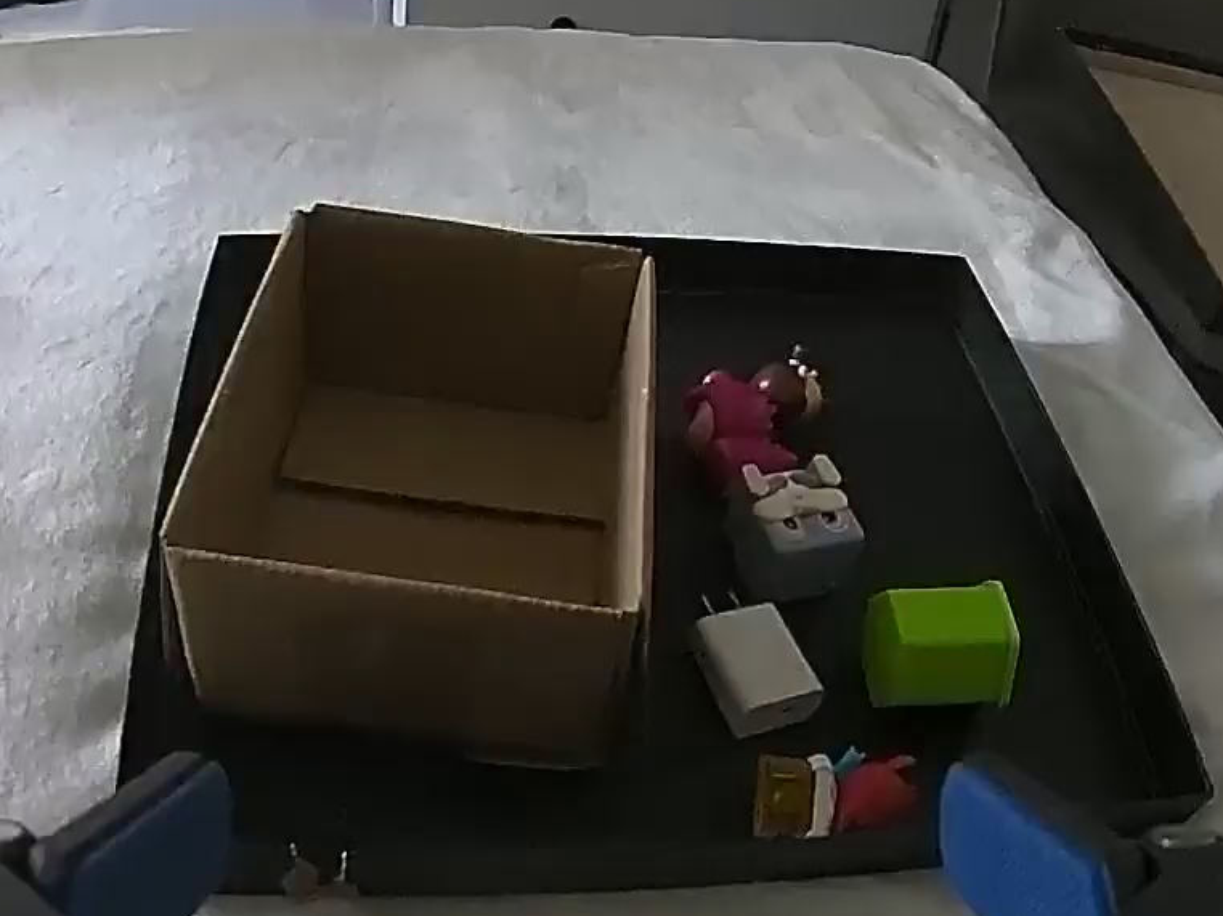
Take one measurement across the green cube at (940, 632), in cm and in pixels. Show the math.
Real size ≈ 4.3 cm
Edge pixels: (940, 587), (942, 704)
Size in pixels = √((942 - 940)² + (704 - 587)²) = 117 px
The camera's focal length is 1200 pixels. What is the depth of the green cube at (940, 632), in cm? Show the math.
Depth = focal length · real size / size in pixels = 1200 · 4.3 / 117 = 44.1 cm
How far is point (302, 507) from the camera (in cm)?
46.2
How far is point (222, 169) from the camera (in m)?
0.696
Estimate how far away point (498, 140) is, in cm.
75.5
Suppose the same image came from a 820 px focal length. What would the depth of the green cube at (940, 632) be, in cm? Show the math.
Depth = focal length · real size / size in pixels = 820 · 4.3 / 117 = 30.1 cm
